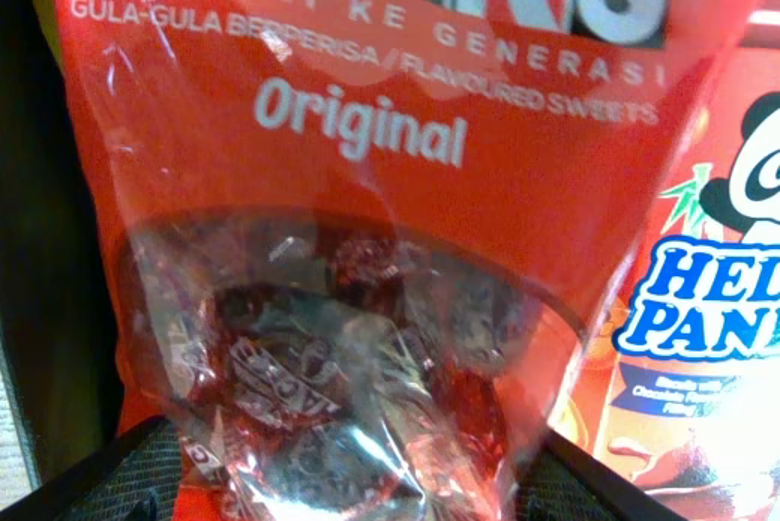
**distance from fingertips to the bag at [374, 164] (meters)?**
0.055

